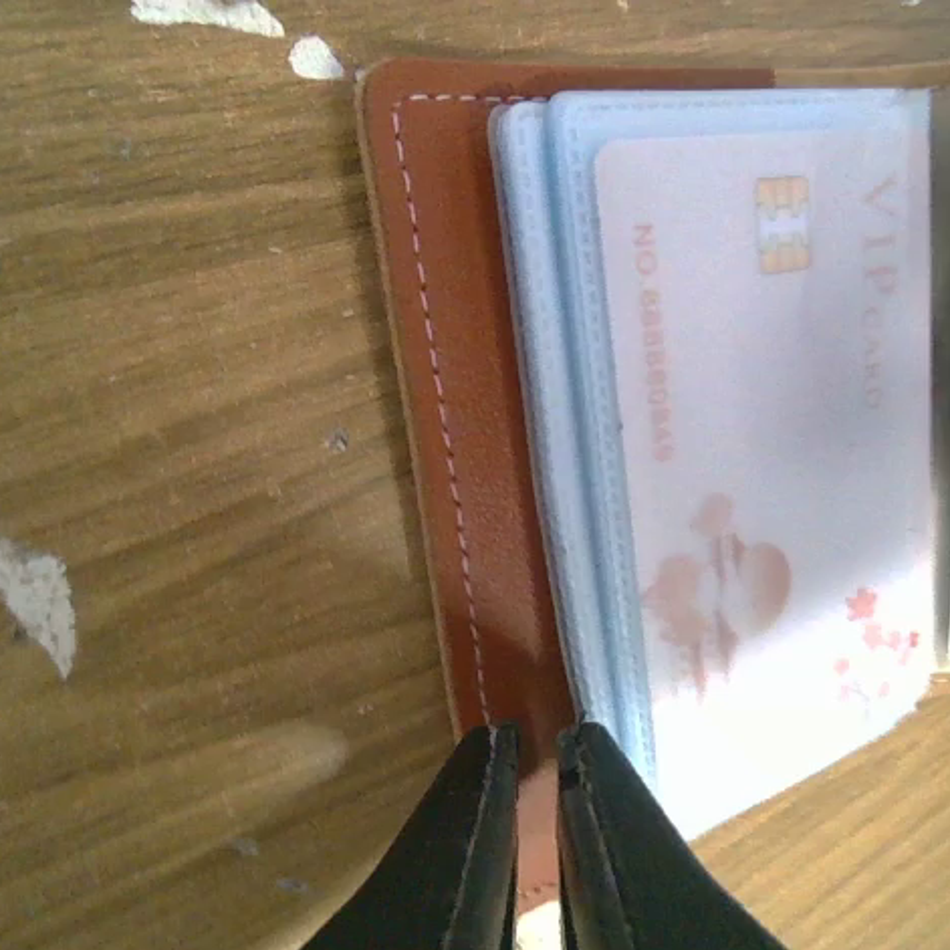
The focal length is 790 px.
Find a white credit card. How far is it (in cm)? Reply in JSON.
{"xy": [765, 257], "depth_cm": 9.6}
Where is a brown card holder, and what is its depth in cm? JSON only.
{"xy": [424, 109], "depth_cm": 8.0}
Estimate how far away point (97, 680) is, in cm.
7.9
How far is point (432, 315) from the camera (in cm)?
8.4
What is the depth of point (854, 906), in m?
0.146
